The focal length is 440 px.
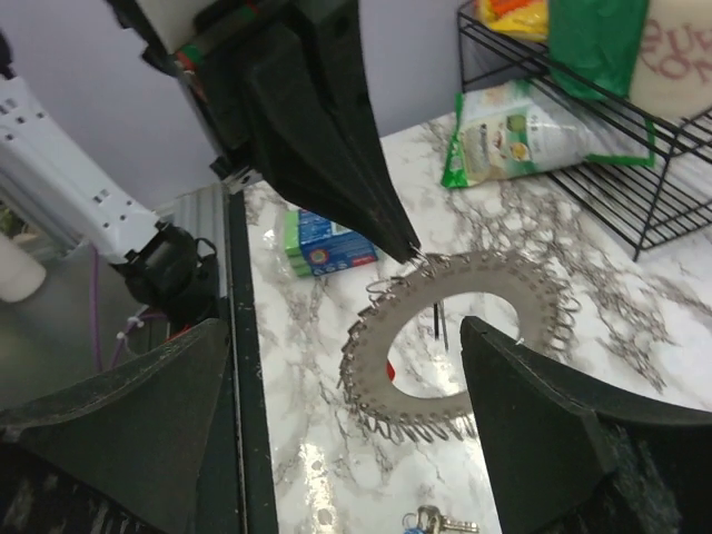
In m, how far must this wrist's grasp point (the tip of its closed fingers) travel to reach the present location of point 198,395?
0.05

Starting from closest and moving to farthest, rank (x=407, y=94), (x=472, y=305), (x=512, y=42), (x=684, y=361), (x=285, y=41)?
(x=285, y=41) < (x=684, y=361) < (x=472, y=305) < (x=512, y=42) < (x=407, y=94)

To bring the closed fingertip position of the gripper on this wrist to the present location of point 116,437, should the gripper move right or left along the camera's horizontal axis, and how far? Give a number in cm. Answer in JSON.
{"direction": "left", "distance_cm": 3.9}

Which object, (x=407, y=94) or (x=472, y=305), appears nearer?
(x=472, y=305)

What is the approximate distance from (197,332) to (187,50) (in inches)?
3.49

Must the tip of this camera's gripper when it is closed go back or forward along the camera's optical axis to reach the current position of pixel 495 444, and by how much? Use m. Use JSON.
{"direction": "back", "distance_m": 0.038}

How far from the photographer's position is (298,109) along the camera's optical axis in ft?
0.52

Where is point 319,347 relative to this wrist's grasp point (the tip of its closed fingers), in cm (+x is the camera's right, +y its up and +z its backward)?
(-4.0, -7.3, -37.1)

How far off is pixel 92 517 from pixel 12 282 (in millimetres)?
801

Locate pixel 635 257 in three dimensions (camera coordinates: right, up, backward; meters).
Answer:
(0.311, 0.013, -0.486)

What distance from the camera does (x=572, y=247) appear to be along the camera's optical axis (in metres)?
0.52

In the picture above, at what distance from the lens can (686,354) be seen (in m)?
0.41

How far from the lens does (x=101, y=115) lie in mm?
668

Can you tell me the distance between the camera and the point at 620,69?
1.443 ft

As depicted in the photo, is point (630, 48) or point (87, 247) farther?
point (87, 247)

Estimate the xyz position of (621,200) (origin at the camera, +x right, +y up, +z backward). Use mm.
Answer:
(332, 87, -548)

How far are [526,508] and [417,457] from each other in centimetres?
34.7

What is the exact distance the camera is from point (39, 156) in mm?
403

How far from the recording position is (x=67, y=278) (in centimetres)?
72.5

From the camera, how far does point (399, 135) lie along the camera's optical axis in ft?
2.50

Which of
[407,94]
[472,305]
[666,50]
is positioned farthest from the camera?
[407,94]

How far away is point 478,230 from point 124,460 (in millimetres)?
541

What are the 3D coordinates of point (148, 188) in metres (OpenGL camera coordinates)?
(-0.376, 0.144, -0.776)

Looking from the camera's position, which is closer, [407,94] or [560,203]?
[560,203]

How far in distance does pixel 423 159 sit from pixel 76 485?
26.86 inches

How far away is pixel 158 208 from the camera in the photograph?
79.6 centimetres

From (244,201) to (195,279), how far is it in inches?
9.07
